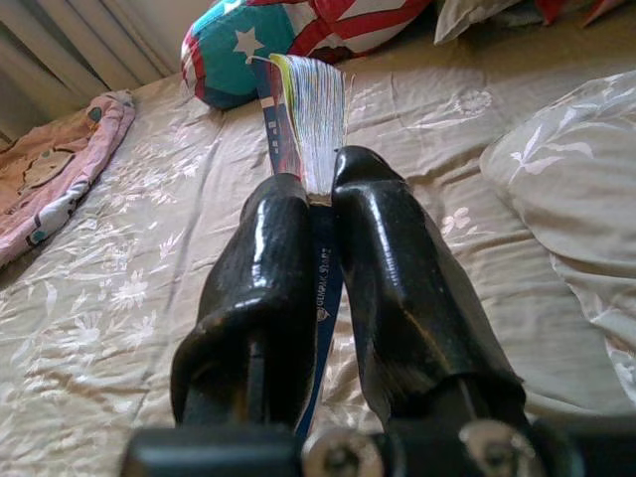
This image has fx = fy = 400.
Input: Who's farther from the camera here, the magazine at pixel (307,118) or the surface at (119,128)? Answer in JSON.
Output: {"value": "surface at (119,128)"}
Input: Do you think the surface at (586,151) or the surface at (534,240) is closer to the camera? Answer in JSON.
Output: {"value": "surface at (586,151)"}
Input: From the camera, how far is the surface at (69,37)? (in millimeters) Answer in JSON.
Output: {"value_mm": 1276}
Input: Depth of the surface at (587,98) from the viewer? (in millimeters) Answer in JSON.
Output: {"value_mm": 436}
Input: Distance of the surface at (356,103) relative to the magazine at pixel (307,118)? (in millimeters) Answer in JSON.
Output: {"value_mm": 735}
Input: How far is the surface at (356,103) from me, looking through this camera? (in millimeters) Answer in JSON.
Output: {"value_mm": 800}
Input: The surface at (207,18) — depth? (in millimeters) Answer in JSON.
Output: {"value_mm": 908}
